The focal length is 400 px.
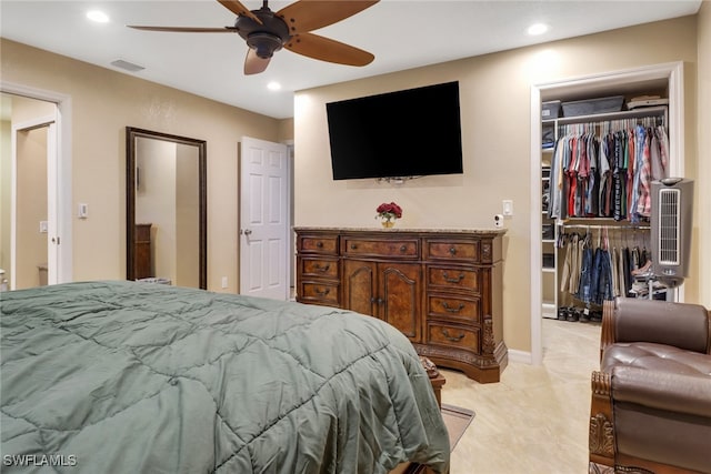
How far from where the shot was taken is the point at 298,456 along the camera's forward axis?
2.52ft

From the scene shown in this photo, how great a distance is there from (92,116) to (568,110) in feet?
14.9

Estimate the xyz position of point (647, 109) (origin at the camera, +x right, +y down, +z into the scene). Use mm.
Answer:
(2735, -1198, 3730)

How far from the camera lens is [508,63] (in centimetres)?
312

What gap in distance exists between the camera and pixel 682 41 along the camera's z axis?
263cm

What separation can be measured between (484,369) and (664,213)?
1.46 metres

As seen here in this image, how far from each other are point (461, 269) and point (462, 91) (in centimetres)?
152

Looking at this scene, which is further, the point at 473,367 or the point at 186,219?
the point at 186,219

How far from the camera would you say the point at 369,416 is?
101 cm

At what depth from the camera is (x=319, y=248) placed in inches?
136

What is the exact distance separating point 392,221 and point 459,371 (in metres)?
1.29

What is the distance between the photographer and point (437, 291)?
295cm

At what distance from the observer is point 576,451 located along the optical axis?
1925 mm

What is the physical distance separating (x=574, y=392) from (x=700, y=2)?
2.55 m

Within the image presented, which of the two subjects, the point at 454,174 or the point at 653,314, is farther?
the point at 454,174

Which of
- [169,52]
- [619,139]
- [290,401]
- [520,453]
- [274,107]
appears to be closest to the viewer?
[290,401]

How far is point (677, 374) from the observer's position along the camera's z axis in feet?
4.43

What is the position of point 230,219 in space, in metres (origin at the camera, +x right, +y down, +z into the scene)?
(-1.49, -0.21, 4.74)

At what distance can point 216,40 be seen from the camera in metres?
2.98

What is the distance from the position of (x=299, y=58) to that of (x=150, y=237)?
224 centimetres

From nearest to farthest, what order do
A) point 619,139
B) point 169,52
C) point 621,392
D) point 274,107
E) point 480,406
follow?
point 621,392 < point 480,406 < point 169,52 < point 619,139 < point 274,107

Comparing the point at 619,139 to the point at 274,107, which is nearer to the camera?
the point at 619,139

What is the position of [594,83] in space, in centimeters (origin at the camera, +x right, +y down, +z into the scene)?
(174, -111, 288)
